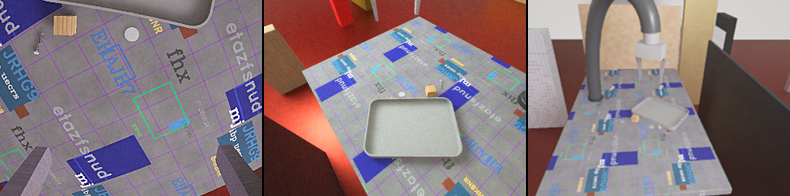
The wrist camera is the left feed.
**Question:** between the block at column 65, row 25 and the surface at column 111, row 123 which is further from camera
**Answer:** surface at column 111, row 123

**Question:** I want to know how far the bolt at column 38, row 44 is from the block at column 65, row 25. Measure in inches.
**Answer:** 2.6

**Question:** Find the distance between the bolt at column 38, row 44 and the camera. Measure in inches.
**Answer:** 13.8

**Question:** From the camera, how far is the coin at column 131, row 34 (inches)?
**Answer:** 13.7

**Question:** What depth does the camera see the surface at column 171, row 5 at (inches)?
**Answer:** 13.0

**Question:** Estimate the distance between the camera and the surface at column 28, row 37. Measure in inches.
**Answer:** 13.8

